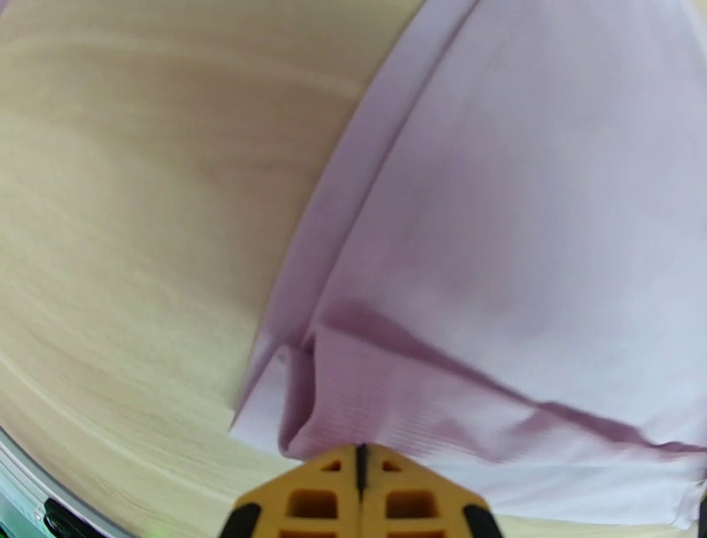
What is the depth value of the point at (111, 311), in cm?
12.8 cm.

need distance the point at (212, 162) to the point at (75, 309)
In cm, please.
9.4 cm.

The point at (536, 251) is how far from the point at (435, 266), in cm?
3.9 cm.

